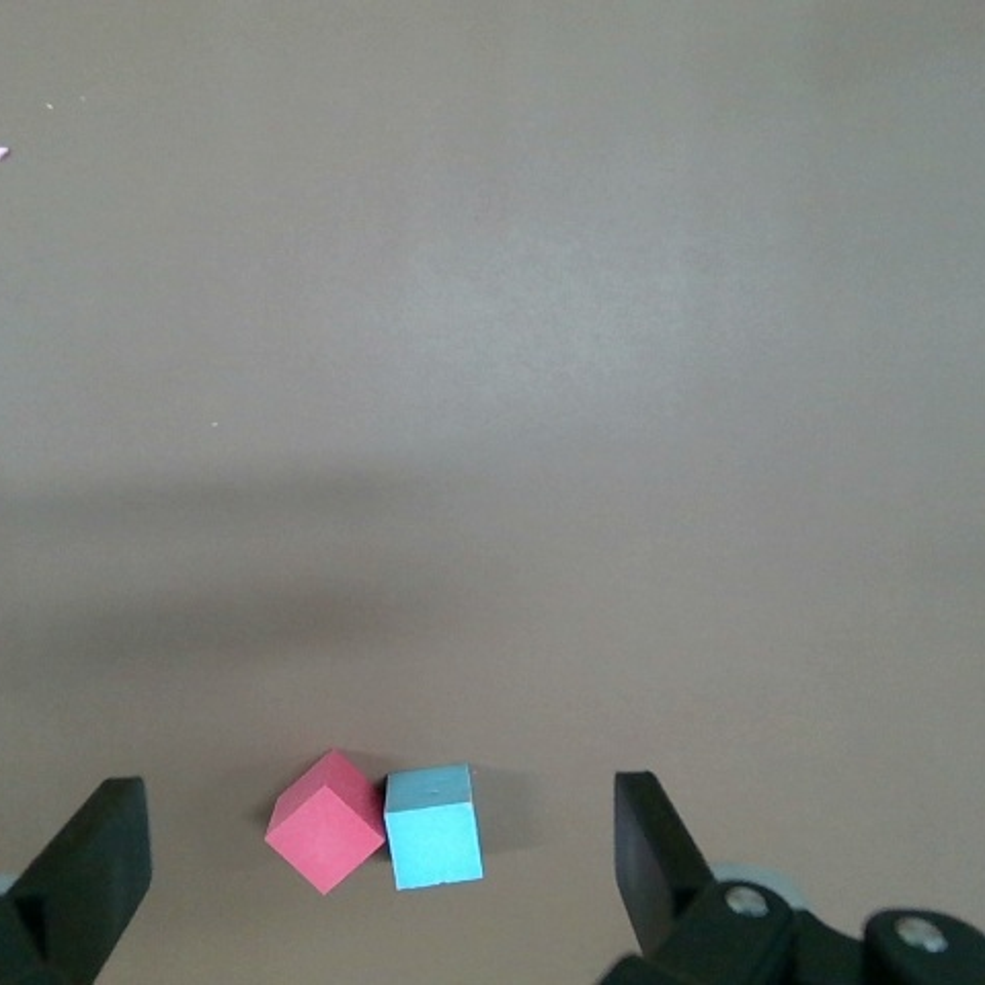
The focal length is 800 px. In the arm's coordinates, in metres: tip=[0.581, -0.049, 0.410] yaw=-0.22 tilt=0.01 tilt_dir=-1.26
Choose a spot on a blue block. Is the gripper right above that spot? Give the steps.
Blue block: at (434, 832)
Spot straight below the gripper: (413, 509)
Offset right in the image ≈ 0.012 m
Offset up in the image ≈ -0.220 m
Image right, in the arm's axes = (cos(yaw), sin(yaw)) = (cos(-0.22), sin(-0.22)) = (0.976, -0.218)
Image up, in the arm's axes = (-sin(yaw), cos(yaw)) = (0.218, 0.976)
Move = offset right × image right + offset up × image up = 0.012 × (0.976, -0.218) + (-0.220) × (0.218, 0.976) = (-0.036, -0.217) m
Goal = tip + move = (0.581, -0.049) + (-0.036, -0.217) = (0.545, -0.266) m
Distance to move = √((-0.036)² + (-0.217)²) = 0.220 m
Lined up (within 0.02 m)? 0.220 ≥ 0.02, so no
